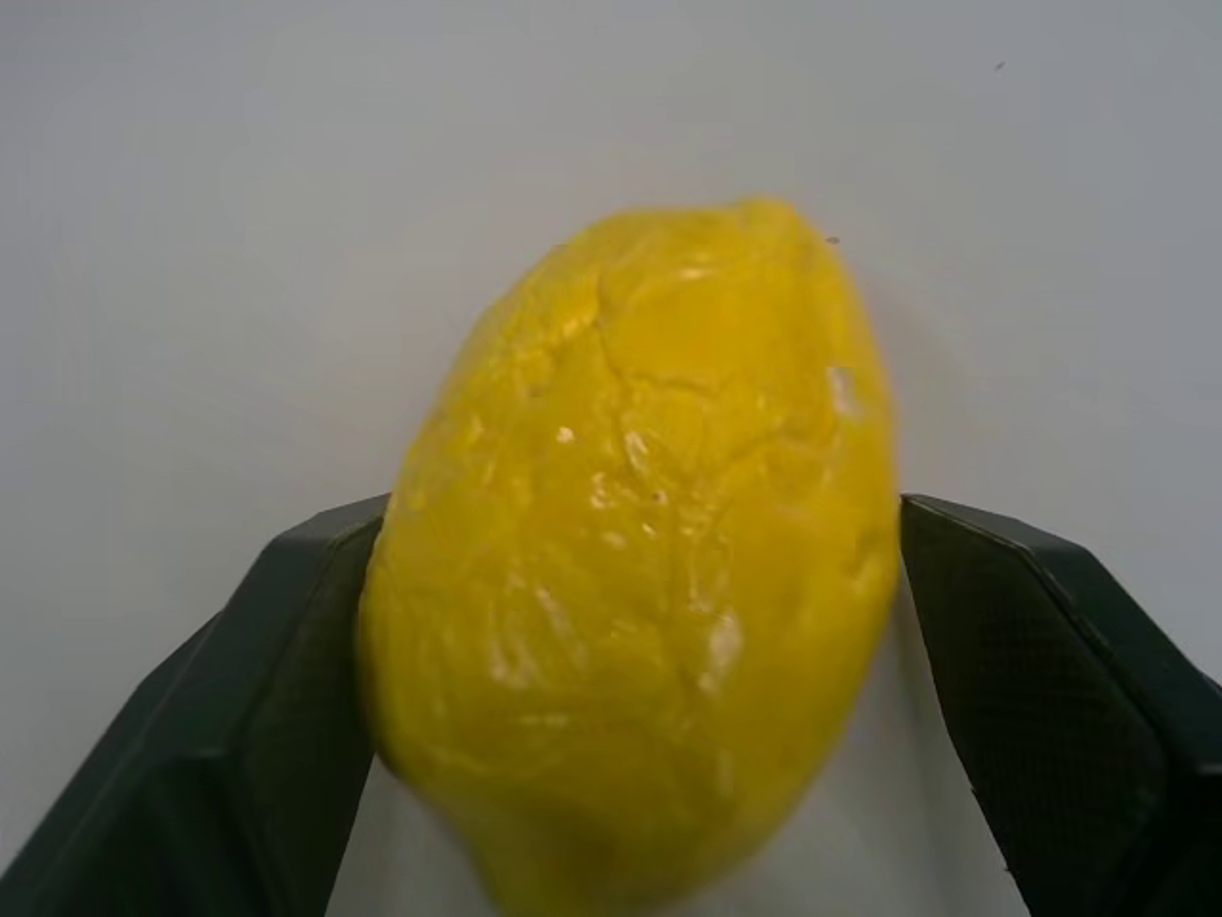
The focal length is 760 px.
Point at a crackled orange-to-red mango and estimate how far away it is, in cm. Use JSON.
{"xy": [634, 568], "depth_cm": 6.0}
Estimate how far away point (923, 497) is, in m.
0.093
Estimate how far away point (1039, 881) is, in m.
0.069
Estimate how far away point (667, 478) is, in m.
0.062
